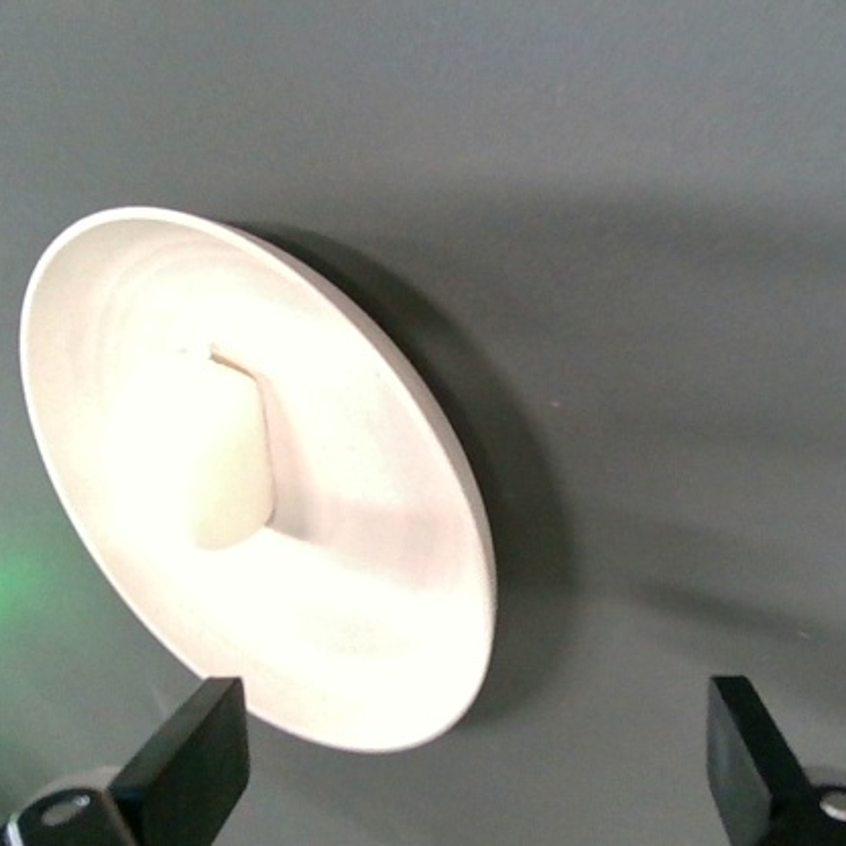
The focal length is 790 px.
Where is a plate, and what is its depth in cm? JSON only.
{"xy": [346, 607], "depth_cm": 27.9}
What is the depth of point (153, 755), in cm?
12.3
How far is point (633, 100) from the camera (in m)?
0.17
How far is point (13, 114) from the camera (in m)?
0.26
